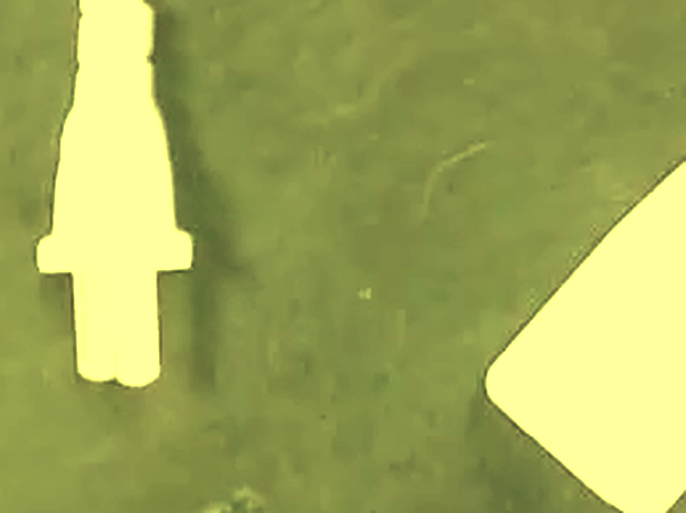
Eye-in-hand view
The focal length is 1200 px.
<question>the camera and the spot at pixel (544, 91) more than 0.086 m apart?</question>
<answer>yes</answer>
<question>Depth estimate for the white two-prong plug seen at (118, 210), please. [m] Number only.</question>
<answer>0.172</answer>
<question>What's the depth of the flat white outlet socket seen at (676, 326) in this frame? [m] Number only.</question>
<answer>0.174</answer>
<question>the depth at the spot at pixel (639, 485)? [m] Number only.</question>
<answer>0.175</answer>
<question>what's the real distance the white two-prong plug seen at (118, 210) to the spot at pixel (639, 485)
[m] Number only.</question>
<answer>0.086</answer>
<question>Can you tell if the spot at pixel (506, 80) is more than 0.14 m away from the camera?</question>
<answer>yes</answer>
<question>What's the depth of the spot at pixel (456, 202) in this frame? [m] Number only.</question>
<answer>0.186</answer>
